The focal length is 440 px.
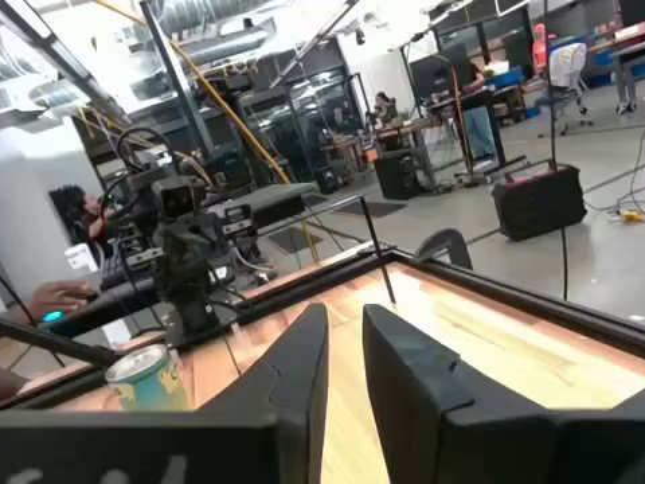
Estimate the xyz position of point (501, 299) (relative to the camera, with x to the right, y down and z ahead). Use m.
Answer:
(0.219, 0.070, 0.537)

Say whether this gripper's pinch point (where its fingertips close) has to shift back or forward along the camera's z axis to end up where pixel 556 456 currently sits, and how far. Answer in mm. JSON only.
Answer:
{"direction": "back", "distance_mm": 73}

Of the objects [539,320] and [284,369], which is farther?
[539,320]

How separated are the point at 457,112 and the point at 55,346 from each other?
4074 mm

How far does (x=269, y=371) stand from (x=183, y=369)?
24.93 inches

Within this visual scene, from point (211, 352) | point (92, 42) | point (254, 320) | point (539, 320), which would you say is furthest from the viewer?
point (92, 42)

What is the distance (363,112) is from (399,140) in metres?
0.696

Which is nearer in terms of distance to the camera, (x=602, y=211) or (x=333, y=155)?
(x=602, y=211)

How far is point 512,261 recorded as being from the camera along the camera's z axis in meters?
2.493

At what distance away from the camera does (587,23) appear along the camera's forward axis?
195.45 inches

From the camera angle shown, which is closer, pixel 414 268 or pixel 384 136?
pixel 414 268

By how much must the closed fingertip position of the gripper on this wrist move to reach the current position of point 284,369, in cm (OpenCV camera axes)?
(-1.3, 0.1, -4.0)

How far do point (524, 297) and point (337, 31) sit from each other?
204.16 inches

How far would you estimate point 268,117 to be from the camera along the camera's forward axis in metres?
4.976

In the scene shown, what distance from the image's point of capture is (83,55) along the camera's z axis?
3.777 metres

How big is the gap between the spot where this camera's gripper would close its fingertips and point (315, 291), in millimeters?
664

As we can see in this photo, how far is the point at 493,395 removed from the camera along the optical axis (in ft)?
0.202

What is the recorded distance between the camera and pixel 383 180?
4.758 meters

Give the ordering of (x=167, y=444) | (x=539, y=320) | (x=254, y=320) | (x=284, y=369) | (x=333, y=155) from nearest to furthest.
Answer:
(x=167, y=444) → (x=284, y=369) → (x=539, y=320) → (x=254, y=320) → (x=333, y=155)

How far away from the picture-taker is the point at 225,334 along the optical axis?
2.361 feet

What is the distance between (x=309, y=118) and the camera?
16.617 ft

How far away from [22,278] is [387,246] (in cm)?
510.7

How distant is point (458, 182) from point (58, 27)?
3711 millimetres

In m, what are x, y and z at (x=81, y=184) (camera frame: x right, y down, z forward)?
(-2.664, -0.630, 4.693)

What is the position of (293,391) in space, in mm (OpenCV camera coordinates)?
(-4, 22, 62)

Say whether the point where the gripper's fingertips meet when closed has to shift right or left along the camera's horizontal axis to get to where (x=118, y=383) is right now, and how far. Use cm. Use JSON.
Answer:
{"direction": "left", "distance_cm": 20.3}

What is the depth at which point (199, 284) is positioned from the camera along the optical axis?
2.359ft
